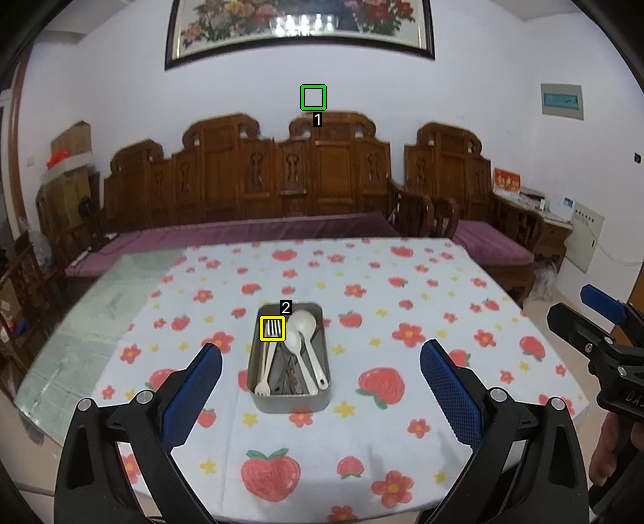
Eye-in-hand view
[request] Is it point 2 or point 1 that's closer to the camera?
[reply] Point 2
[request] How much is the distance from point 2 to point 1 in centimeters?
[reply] 140.4 cm
